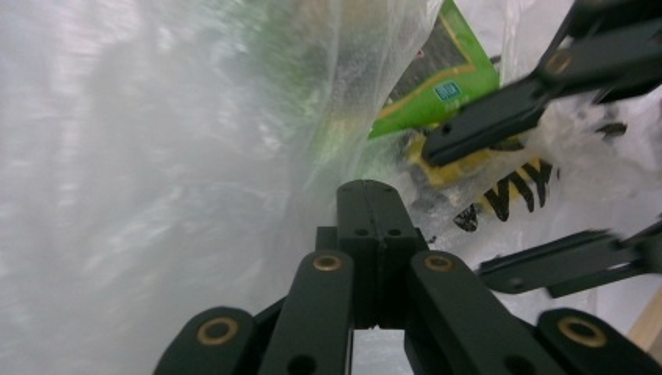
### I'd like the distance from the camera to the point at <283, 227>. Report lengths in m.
Estimated at 0.123 metres.

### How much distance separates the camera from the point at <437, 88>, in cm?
15.1 centimetres or so.

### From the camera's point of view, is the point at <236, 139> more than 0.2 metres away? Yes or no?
No

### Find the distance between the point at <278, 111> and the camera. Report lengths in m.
The camera is 0.145 metres from the point at <278, 111>.

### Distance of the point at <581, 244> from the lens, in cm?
Approximately 9.8 centimetres.

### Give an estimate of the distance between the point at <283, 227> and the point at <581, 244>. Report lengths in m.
Close to 0.094 metres.

